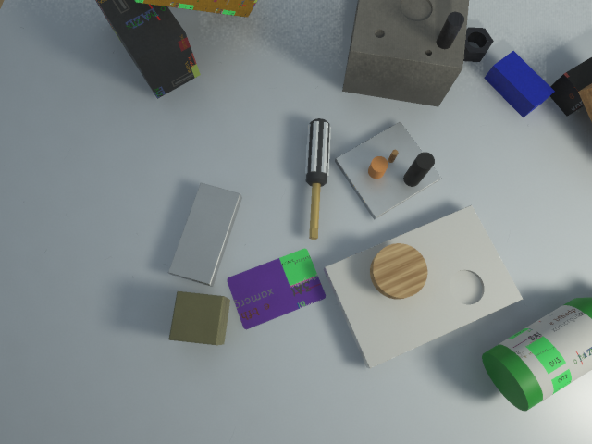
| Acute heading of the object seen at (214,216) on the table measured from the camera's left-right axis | 74° |
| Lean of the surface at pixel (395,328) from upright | 90° |
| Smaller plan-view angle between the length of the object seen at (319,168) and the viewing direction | 2° |
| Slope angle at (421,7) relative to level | 0° |
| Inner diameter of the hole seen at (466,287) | 3 cm |
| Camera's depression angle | 76° |
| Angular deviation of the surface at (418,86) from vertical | 0° |
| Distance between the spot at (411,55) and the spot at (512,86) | 13 cm |
